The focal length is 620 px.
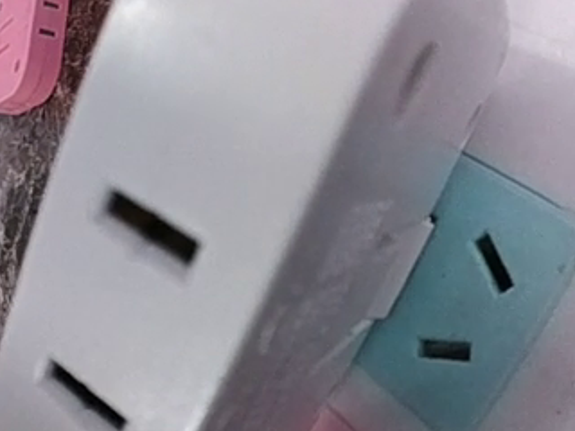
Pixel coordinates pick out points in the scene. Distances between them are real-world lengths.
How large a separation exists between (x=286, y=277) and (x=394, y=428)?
58mm

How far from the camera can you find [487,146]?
7.6cm

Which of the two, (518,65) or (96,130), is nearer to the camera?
(96,130)

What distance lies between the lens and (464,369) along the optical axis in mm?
76

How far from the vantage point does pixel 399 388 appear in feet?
0.269

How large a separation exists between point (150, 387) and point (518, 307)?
0.052 metres

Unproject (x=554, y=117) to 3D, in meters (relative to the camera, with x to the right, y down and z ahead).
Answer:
(0.033, -0.012, 0.070)

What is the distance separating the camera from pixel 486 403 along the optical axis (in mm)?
73

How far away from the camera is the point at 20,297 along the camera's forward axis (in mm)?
38

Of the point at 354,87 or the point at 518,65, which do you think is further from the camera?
the point at 518,65

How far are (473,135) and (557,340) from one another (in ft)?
0.093

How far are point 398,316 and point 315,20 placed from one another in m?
0.061

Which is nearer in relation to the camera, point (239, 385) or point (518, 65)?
point (239, 385)

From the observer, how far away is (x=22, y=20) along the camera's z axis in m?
0.235

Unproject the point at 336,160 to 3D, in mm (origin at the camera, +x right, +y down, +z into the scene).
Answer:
(2, -3, 31)

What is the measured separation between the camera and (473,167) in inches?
3.06

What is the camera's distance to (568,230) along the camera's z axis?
6.8 cm

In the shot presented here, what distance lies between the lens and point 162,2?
0.107ft

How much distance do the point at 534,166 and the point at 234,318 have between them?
0.175 ft

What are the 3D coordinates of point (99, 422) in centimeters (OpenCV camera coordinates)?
(-1.2, 1.3, 3.7)
